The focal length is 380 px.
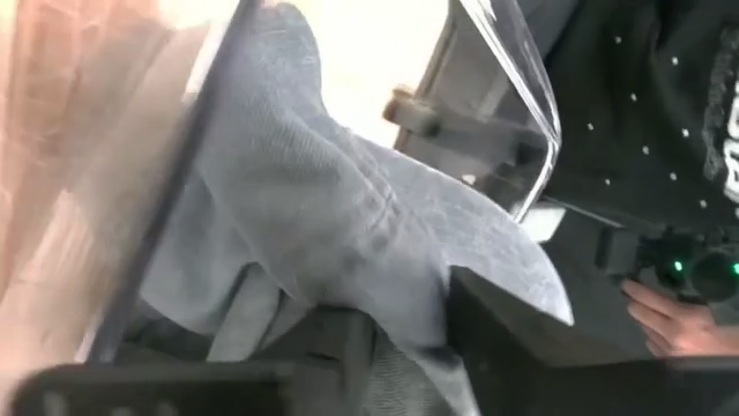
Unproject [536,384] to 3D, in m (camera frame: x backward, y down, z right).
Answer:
(-0.059, 0.028, 0.026)

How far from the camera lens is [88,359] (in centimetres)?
16.3

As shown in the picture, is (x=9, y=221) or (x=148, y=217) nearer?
(x=9, y=221)

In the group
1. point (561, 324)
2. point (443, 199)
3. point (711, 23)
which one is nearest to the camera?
point (561, 324)

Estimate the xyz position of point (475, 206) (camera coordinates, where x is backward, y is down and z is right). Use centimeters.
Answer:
(-11.2, -0.2, 3.1)

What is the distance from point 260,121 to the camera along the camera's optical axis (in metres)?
0.085

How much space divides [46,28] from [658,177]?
63.0cm

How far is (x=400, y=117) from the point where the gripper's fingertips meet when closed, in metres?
0.152

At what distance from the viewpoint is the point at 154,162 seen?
0.477 feet

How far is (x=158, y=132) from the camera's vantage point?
14.2 cm

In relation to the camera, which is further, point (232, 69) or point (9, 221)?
point (9, 221)

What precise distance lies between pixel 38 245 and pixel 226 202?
0.312ft

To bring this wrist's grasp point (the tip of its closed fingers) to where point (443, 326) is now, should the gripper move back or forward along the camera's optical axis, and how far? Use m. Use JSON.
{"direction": "back", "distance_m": 0.020}

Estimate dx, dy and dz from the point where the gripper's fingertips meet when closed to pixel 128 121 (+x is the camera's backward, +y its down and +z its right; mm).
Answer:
(-25, -52, -99)

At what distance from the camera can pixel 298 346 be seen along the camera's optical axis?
2.45 inches

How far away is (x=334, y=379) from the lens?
54mm

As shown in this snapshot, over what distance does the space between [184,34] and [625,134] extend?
572mm

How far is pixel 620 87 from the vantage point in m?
0.512

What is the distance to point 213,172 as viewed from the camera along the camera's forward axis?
0.297ft

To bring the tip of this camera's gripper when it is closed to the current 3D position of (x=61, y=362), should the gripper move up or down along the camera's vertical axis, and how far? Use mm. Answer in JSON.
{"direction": "down", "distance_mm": 44}

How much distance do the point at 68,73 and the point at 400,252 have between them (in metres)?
0.120

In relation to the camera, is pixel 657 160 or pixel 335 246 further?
pixel 657 160

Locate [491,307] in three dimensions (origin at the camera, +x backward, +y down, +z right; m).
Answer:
(-0.077, 0.020, 0.025)

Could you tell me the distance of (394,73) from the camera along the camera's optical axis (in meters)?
0.221

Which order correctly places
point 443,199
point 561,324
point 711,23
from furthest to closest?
point 711,23, point 443,199, point 561,324

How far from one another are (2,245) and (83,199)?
0.088 feet

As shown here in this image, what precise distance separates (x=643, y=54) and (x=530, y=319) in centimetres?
57.2
